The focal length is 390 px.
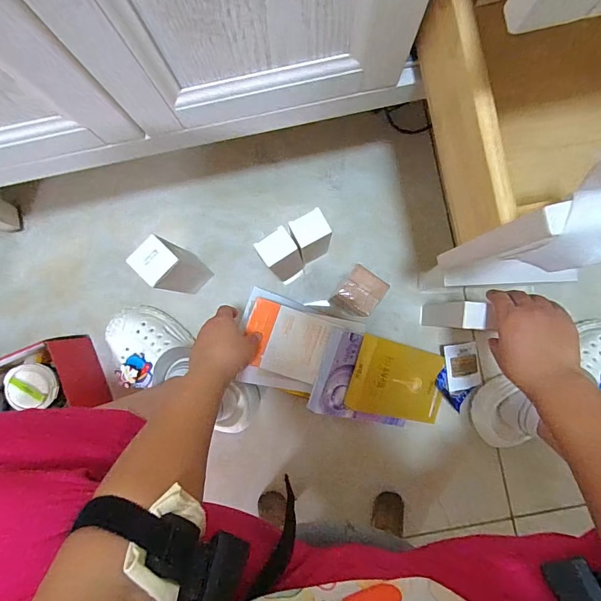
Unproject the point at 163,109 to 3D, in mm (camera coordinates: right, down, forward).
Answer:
(-141, -196, 397)

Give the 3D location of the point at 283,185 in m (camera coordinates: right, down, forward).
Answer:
(-0.028, -0.190, 0.638)

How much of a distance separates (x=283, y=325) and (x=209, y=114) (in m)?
0.28

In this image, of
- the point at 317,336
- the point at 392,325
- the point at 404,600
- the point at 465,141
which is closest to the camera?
the point at 404,600

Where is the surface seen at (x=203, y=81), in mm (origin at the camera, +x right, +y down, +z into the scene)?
(-95, -216, 379)

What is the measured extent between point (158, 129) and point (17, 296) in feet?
1.43

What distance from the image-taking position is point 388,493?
620 mm

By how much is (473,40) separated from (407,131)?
323 millimetres

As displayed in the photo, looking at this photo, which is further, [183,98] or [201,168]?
[201,168]

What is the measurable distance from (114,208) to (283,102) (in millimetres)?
386

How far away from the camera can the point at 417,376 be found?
22.90 inches

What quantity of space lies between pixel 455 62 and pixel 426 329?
1.311ft

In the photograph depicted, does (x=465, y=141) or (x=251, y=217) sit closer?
(x=465, y=141)

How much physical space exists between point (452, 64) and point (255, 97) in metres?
0.20

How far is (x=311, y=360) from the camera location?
54.8 cm

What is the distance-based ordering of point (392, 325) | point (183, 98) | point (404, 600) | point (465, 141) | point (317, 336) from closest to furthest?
point (404, 600), point (465, 141), point (183, 98), point (317, 336), point (392, 325)

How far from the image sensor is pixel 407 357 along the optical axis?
0.56m

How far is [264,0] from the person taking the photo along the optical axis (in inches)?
11.68

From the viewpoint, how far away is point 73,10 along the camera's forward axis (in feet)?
0.87

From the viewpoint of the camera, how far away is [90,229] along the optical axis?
668 mm

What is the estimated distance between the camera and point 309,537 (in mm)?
453

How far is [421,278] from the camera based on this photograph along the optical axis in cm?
63.8
